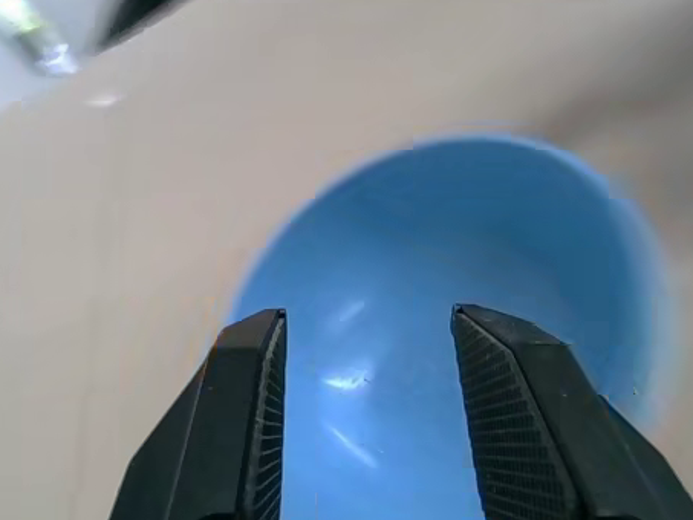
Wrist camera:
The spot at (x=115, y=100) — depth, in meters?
approx. 0.561 m
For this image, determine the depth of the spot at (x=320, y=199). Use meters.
approx. 0.227 m
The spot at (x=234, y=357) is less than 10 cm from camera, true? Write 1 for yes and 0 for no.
1
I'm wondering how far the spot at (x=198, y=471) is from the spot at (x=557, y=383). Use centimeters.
approx. 4.2 cm
